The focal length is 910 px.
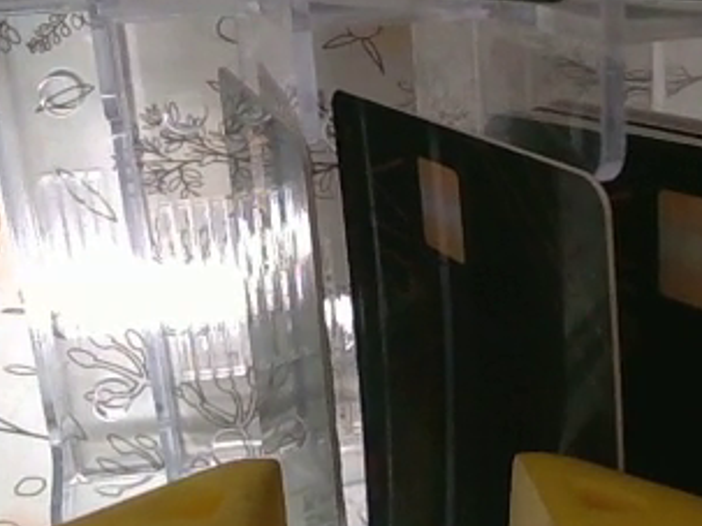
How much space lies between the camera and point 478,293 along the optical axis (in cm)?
10.0

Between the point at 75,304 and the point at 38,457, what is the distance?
0.116 feet

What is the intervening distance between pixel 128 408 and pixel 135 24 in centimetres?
7.8

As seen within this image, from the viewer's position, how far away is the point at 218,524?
0.08 m

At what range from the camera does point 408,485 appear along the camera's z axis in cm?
12.6

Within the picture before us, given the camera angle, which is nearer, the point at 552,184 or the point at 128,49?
the point at 552,184

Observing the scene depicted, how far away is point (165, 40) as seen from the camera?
0.16 meters

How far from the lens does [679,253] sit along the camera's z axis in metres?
0.09

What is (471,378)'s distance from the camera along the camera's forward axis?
10.6cm

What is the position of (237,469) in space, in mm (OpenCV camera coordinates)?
(-11, 19, 89)

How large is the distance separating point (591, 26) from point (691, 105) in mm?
109

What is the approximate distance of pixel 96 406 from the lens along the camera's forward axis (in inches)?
7.44

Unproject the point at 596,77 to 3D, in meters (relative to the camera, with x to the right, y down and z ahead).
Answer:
(0.021, -0.016, 0.075)

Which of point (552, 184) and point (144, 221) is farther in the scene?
point (144, 221)

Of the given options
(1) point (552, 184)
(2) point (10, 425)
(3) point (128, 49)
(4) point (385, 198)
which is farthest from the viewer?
(2) point (10, 425)

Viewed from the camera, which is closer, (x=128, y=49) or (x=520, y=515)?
(x=520, y=515)

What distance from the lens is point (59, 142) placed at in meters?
0.17

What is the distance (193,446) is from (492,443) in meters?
0.10

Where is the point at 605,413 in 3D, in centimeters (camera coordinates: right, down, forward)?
(2.4, 1.4, 8.7)

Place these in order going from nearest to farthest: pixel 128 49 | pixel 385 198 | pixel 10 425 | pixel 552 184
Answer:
pixel 552 184
pixel 385 198
pixel 128 49
pixel 10 425

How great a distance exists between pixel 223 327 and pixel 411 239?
8.0 centimetres

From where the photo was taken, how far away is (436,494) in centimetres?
12.1

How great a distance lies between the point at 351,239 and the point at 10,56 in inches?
3.09
